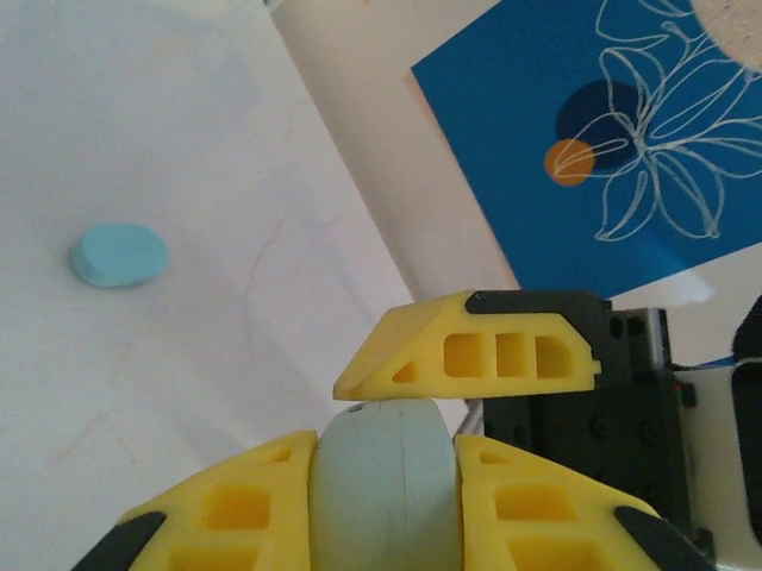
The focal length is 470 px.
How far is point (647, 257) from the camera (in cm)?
60.5
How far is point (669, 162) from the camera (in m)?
0.571
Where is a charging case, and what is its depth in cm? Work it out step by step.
Position in the image: (387, 488)
Edge pixels: (311, 485), (456, 485)
Apparent size = 456 - 311 = 145 px
Real size ~ 2.3 cm
Depth = focal length * real size / apparent size = 470 * 2.3 / 145 = 7.5 cm
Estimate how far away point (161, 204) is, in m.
0.385
